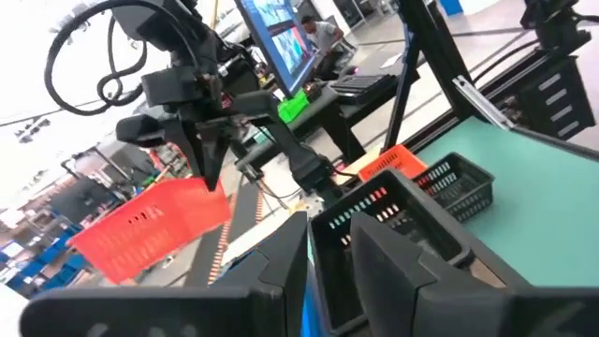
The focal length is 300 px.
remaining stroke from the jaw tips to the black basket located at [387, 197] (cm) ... 20.5
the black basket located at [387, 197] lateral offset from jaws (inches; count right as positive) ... +3.3
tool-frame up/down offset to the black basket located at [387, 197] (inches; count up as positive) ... -3.3
